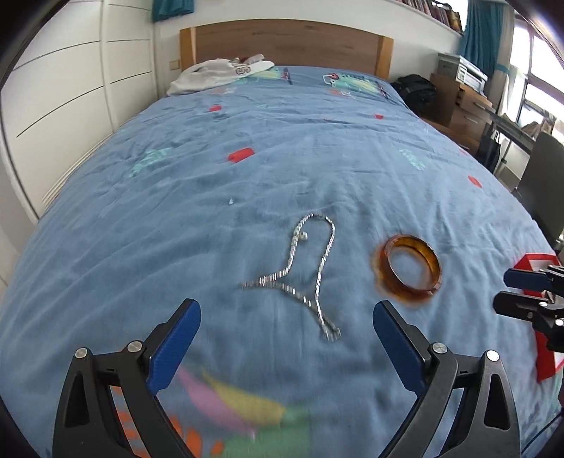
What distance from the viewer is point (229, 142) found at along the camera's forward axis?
1.184 ft

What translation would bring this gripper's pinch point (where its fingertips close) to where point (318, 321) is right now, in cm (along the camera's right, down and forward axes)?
(2.6, 2.9, 3.0)

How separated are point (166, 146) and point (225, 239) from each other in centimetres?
30.8

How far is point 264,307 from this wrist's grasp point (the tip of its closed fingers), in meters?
0.04

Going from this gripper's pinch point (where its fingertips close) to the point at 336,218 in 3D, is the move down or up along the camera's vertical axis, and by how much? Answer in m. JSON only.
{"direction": "up", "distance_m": 0.058}

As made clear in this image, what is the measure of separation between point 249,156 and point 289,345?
27.8 cm

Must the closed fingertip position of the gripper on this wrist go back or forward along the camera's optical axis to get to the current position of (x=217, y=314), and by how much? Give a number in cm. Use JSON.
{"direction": "forward", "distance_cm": 2.7}

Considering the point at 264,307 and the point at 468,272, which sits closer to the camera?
the point at 264,307

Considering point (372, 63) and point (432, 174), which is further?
point (372, 63)

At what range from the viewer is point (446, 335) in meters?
0.15

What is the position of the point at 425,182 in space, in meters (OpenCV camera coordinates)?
(0.248, -0.102, 0.318)

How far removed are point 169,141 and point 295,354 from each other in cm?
45.9

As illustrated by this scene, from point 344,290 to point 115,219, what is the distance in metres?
0.29

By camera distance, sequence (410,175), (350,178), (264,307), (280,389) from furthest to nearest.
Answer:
(410,175), (350,178), (264,307), (280,389)

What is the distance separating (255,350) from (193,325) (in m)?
0.06

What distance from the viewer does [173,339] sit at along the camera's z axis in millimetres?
74

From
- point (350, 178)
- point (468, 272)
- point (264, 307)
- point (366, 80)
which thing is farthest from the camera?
point (366, 80)

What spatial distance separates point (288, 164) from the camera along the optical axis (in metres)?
0.31

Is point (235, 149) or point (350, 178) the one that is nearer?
point (350, 178)

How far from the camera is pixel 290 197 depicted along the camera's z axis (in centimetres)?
25.7

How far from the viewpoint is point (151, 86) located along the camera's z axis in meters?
1.11

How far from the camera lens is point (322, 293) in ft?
0.58

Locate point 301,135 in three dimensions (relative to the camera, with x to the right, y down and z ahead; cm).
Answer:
(3.0, -20.7, 39.4)

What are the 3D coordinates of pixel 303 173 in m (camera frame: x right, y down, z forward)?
(0.025, -0.093, 0.294)

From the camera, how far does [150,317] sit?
0.15 m

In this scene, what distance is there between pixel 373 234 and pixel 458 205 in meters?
0.22

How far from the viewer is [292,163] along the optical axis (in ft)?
1.02
